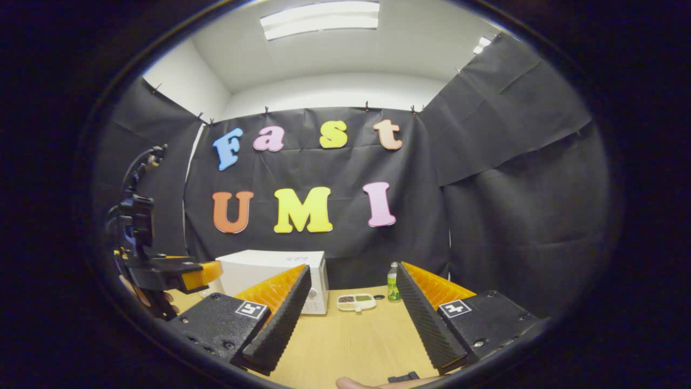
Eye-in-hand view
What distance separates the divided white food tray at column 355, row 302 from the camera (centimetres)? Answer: approximately 62.5 centimetres
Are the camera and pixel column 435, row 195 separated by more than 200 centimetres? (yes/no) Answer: no
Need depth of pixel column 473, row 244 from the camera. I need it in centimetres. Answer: approximately 72.1 centimetres
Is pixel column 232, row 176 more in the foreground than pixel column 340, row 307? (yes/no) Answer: no
